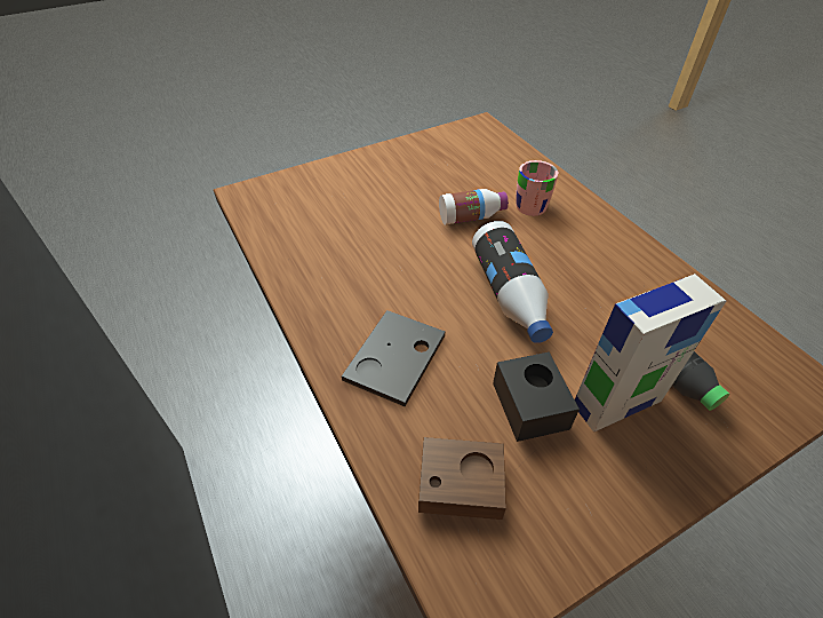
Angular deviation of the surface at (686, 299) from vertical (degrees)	90 degrees
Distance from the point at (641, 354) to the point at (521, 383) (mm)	143 mm
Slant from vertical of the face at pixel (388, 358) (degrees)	90 degrees
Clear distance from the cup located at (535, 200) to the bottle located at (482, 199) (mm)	22 mm
